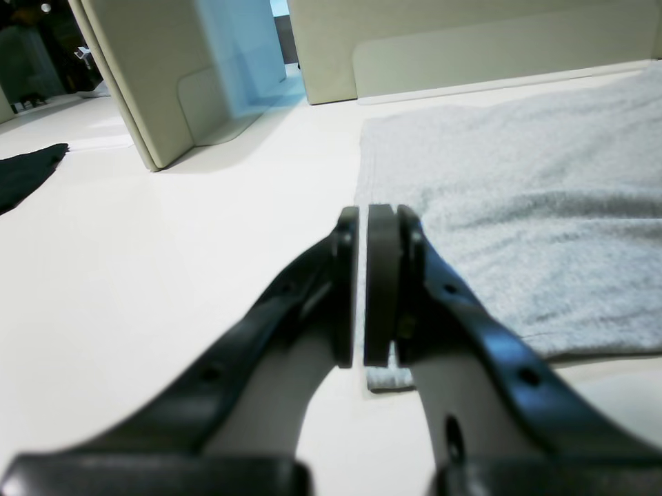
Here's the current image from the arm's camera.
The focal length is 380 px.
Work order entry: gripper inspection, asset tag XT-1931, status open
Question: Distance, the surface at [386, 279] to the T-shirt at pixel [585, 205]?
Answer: approx. 25.3 centimeters

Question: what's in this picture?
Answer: A black gripper reaches over a white surface toward a folded grey-blue piece of fabric, with beige partition panels behind it.

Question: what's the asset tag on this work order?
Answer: XT-1931

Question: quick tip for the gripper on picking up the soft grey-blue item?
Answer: pinch an edge and lift gently

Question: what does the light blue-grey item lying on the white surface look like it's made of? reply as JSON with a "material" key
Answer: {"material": "fabric"}

